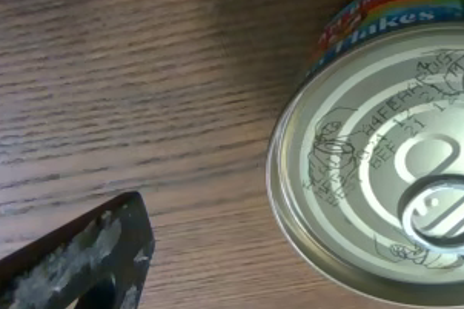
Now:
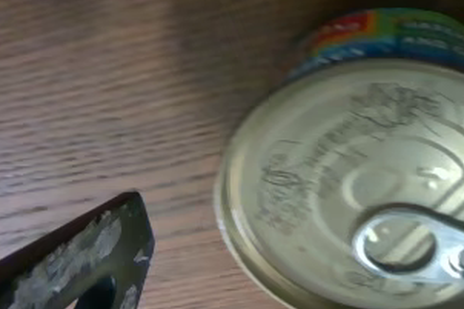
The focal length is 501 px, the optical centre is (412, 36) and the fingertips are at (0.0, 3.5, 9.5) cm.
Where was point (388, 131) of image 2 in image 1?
[450, 100]
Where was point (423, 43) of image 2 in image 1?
out of view
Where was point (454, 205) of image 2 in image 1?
out of view
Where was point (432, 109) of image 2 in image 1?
out of view
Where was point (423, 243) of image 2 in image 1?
out of view
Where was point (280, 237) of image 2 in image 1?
[326, 208]
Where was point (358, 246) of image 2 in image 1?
[406, 218]
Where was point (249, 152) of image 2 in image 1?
[304, 120]
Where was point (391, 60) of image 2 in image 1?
[463, 25]
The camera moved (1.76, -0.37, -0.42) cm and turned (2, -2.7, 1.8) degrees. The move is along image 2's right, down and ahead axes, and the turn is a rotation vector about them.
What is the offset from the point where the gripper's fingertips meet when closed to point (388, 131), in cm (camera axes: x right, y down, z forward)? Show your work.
Match in image 1: (450, 100)
Lens distortion: small
Corrected for the turn = (450, 100) rotated by (-2, 2.7, -1.8) degrees = (476, 117)
Shift in x = 476 - 388 = 88 px
Pixels from centre = 476 - 412 = 64 px
Depth = (focal length · move right - pixels from centre · move ahead) / shift = (501 · 1.76 - 64 · (-0.42)) / 88 = (881.76 - (-26.88)) / 88 = 908.64 / 88 = 10.3 cm
Right of the camera = (x - centre x) · depth / focal length = (388 - 412) · 10.3 / 501 = -0.5 cm
Down from the camera = (y - centre y) · depth / focal length = (131 - 36) · 10.3 / 501 = 2.0 cm
Offset = (right, down, depth) - fingertips = (-0.5, 2.0, 10.3) - (0.0, 3.5, 9.5) = (-0.5, -1.5, 0.8) cm
Between the fingers? maybe
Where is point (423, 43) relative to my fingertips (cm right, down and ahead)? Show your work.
Match in image 1: out of view, so can't triangulate
Estimated depth ≈ 10.3 cm
Right of the camera = (x - centre x) · depth / focal length = (423 - 412) · 10.3 / 501 = 0.2 cm
Down from the camera = (y - centre y) · depth / focal length = (43 - 36) · 10.3 / 501 = 0.1 cm
Offset = (right, down, depth) - fingertips = (0.2, 0.1, 10.3) - (0.0, 3.5, 9.5) = (0.2, -3.4, 0.8) cm
Between the fingers? no
